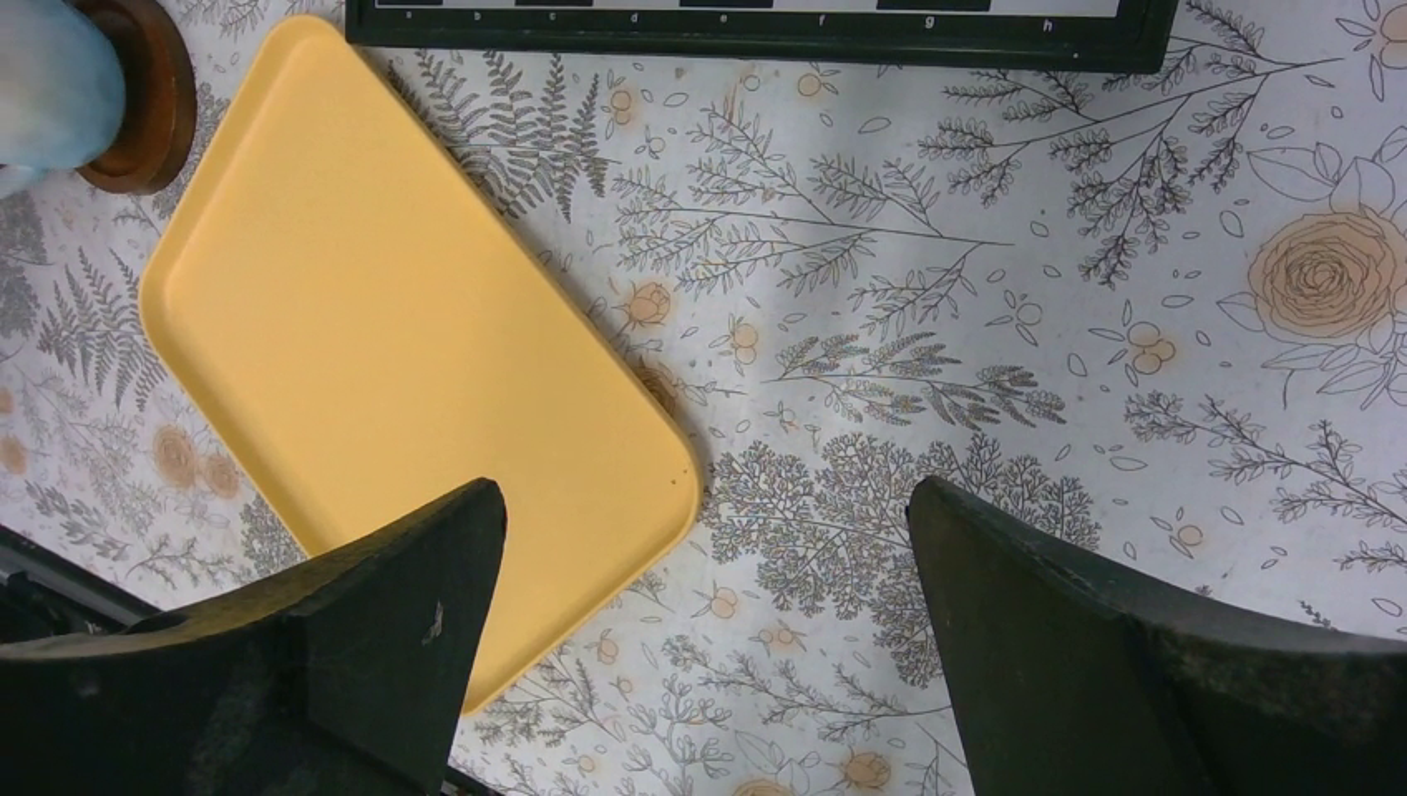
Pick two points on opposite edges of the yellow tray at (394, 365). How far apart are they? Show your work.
Real size ≈ 30.7 cm
Opposite edges: (208, 152), (593, 610)
Apparent size = √((593 - 208)² + (610 - 152)²) = 598 px
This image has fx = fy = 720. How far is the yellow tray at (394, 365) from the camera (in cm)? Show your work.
Distance = focal length · real size / apparent size = 720 · 30.7 / 598 = 37.0 cm
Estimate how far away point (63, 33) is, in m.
0.338
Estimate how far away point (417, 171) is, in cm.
33.3
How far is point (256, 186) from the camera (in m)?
0.370
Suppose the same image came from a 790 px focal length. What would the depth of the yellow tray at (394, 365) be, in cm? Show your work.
Distance = focal length · real size / apparent size = 790 · 30.7 / 598 = 40.6 cm
